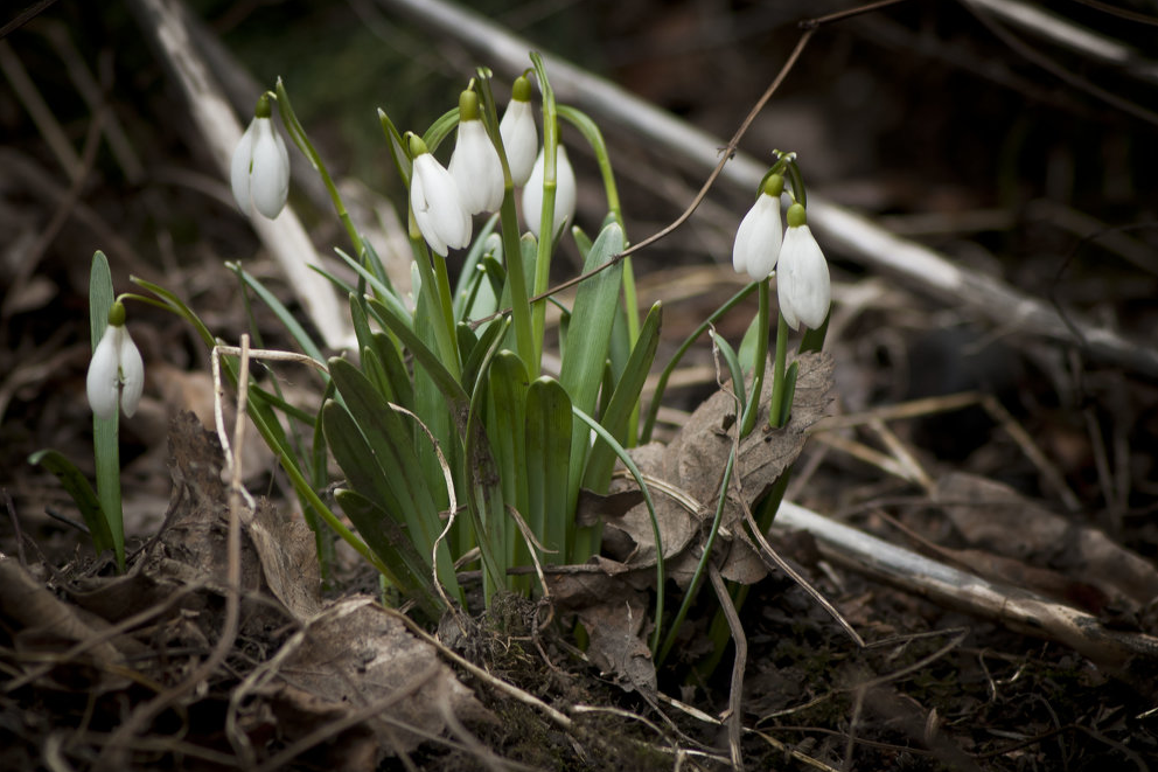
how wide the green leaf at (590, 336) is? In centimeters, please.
About 0.9 cm across.
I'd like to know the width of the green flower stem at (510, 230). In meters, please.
Somewhere near 0.003 m.
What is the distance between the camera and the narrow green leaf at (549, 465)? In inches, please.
It's about 10.0 in away.
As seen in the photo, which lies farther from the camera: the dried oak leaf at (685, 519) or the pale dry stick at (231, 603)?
the dried oak leaf
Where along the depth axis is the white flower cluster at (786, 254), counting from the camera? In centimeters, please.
Roughly 22.7 cm from the viewpoint.
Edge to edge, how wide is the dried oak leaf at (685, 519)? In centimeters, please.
4.1 cm or so.
